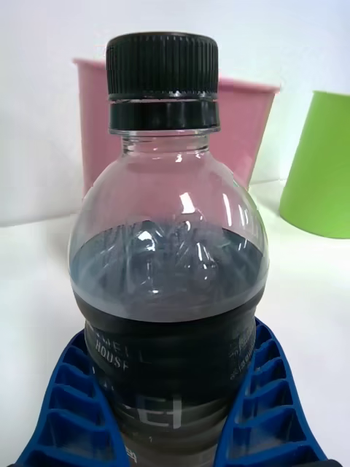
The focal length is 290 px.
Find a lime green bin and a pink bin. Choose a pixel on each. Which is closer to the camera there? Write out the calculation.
Lime green bin: pixel (317, 188), depth ≈ 47.7 cm
Pink bin: pixel (243, 114), depth ≈ 18.9 cm
Compare the depths: 18.9 < 47.7
Closer to the camera: pink bin
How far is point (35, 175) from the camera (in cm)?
41.0
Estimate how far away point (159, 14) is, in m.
0.39
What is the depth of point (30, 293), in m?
0.31
